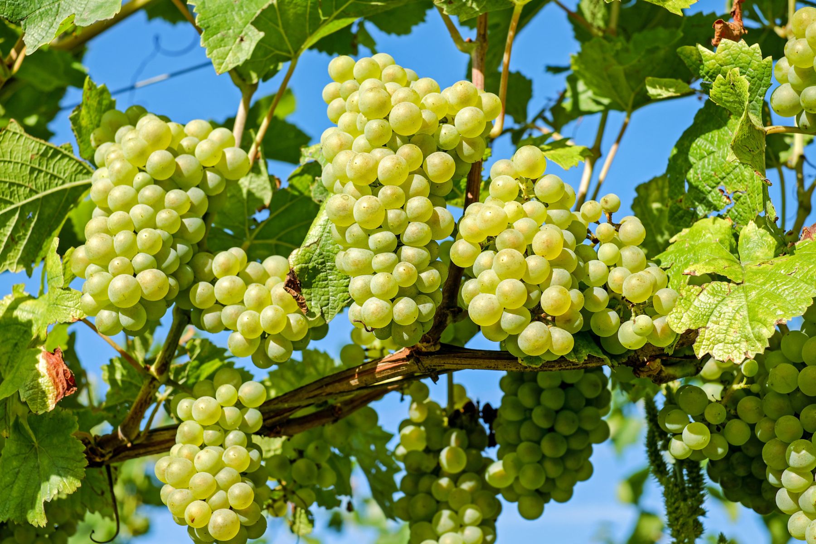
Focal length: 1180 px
Query: In the real world, how long is the grape bunch at 396,185?
1. 0.212 m 2. 0.484 m 3. 0.320 m 4. 0.140 m
Result: 4
Query: Hey, how wide's the grape stem at 386,380?
Result: 0.017 m
Query: Before I go further, how long is the grape stem at 386,380?
1. 0.087 m 2. 0.354 m 3. 0.175 m
Result: 2
Query: Could you tell me how far apart the grape stem at 386,380 and the shaded leaf at 321,270 really are?
1. 0.022 m 2. 0.073 m 3. 0.040 m 4. 0.131 m
Result: 2
